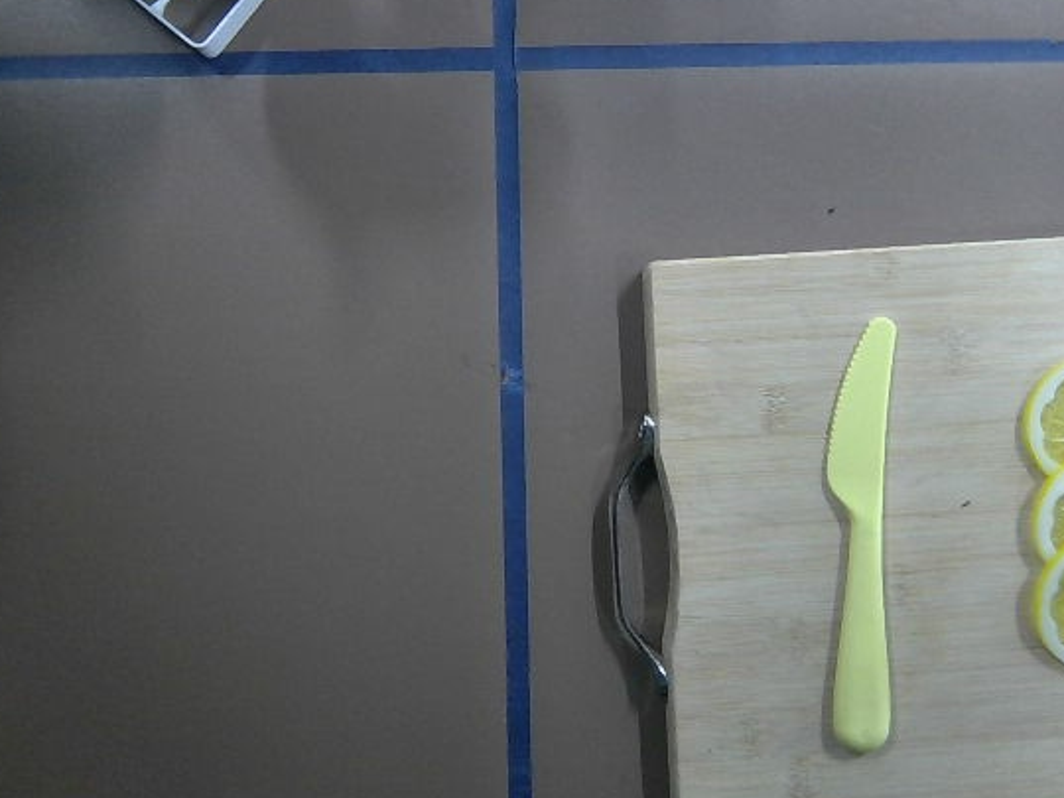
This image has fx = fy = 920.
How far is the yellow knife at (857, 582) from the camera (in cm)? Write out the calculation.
Physical span ≈ 16.5 cm
Edge pixels: (855, 749), (862, 335)
Span in pixels = sqrt((862 - 855)^2 + (749 - 335)^2) = 414 px
Depth = focal length * physical span / span in pixels = 920 * 16.5 / 414 = 36.7 cm
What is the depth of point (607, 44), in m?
0.384
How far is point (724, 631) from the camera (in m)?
0.369
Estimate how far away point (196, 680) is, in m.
0.371
